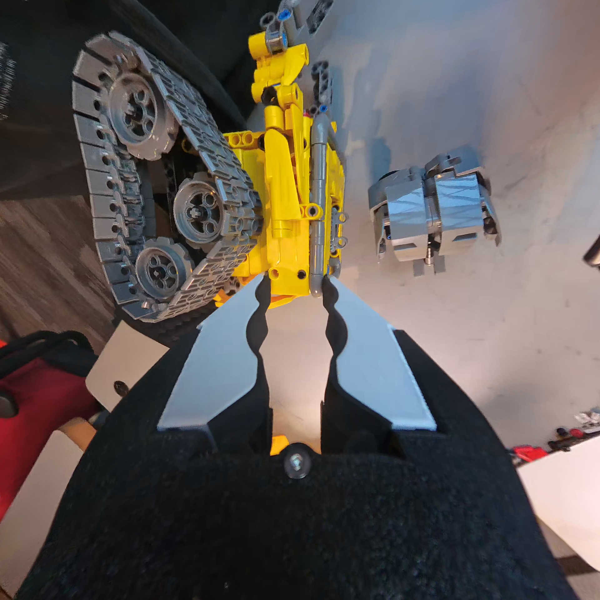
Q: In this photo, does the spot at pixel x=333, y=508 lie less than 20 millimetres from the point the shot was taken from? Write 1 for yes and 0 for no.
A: 0
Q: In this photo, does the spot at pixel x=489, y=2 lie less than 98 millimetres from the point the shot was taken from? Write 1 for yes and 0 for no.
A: 0
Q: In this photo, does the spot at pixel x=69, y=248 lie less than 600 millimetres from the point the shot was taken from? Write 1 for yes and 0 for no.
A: 0
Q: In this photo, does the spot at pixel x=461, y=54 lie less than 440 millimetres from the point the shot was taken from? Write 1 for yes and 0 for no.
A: 1
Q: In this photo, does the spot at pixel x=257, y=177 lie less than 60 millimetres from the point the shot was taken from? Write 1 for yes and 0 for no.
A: 0
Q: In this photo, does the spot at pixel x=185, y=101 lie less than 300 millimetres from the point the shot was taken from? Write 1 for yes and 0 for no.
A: 1
